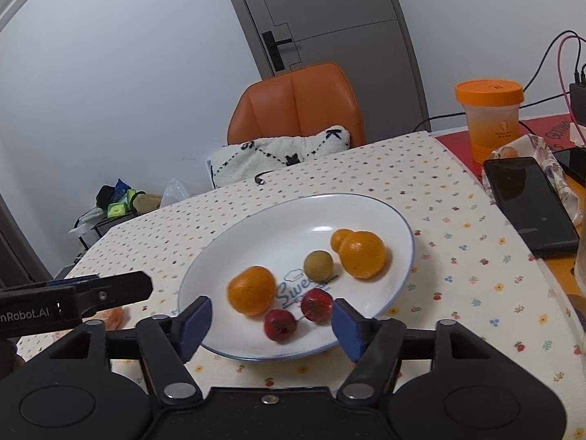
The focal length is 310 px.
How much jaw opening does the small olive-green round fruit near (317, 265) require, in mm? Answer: roughly 27 mm
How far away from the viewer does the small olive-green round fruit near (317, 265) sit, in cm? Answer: I'd say 25.0 cm.
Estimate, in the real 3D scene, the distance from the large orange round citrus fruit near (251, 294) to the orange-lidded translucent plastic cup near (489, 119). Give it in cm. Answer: ~35.1 cm
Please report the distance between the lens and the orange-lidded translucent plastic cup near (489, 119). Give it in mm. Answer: Estimated at 290 mm.
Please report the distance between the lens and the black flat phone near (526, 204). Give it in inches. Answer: The depth is 8.6 in.
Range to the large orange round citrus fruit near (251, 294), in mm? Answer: Depth: 232 mm.
